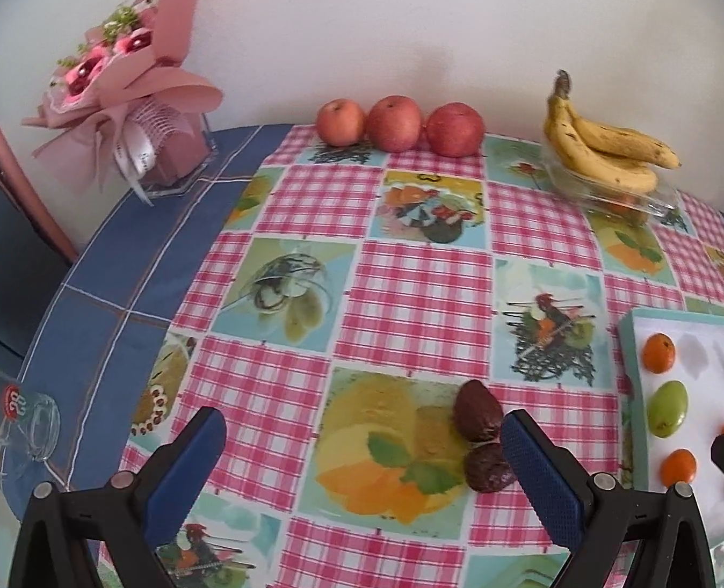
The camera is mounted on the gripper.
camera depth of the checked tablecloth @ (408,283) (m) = 0.290
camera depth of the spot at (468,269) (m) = 0.291
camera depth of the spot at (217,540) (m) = 0.178
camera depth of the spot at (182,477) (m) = 0.070
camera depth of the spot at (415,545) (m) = 0.171
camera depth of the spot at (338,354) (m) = 0.258
